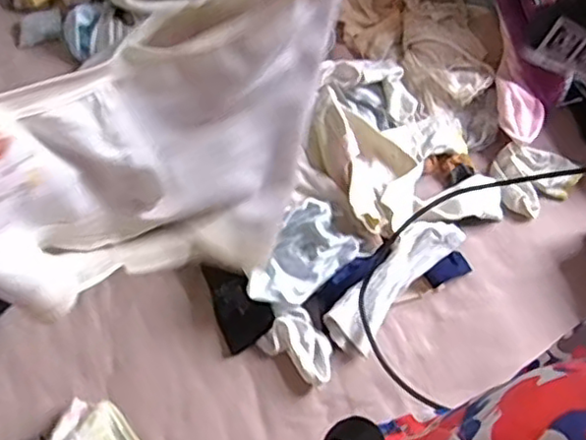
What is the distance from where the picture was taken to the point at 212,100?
39.0 cm

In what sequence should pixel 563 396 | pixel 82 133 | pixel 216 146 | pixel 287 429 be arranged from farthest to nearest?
pixel 287 429 > pixel 216 146 > pixel 82 133 > pixel 563 396

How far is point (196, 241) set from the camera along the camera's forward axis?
1.441 feet

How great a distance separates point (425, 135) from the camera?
39.09 inches

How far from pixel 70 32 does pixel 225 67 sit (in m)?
0.850

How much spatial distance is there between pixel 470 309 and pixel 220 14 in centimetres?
62.9

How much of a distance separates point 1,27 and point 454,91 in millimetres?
779

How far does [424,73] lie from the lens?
104.1 centimetres

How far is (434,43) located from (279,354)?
1.856ft

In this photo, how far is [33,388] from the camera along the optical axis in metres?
0.909

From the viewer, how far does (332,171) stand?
0.892 metres

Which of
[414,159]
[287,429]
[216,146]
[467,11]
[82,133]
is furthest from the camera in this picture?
[467,11]

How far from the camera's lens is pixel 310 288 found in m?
0.873

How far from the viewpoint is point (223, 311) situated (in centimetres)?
90.2

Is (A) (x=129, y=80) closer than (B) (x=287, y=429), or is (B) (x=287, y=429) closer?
(A) (x=129, y=80)

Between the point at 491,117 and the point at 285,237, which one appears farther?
the point at 491,117

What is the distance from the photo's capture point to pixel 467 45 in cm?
103.1

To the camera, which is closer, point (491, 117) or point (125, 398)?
point (125, 398)

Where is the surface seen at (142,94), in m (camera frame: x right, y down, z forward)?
(-0.078, -0.066, 0.355)

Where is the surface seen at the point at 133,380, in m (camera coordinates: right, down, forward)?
(-0.202, 0.206, 0.896)

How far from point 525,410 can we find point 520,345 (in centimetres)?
64.8

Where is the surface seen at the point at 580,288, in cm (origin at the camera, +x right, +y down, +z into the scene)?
(41.0, 9.9, 88.6)

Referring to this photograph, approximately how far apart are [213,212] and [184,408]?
0.499 metres
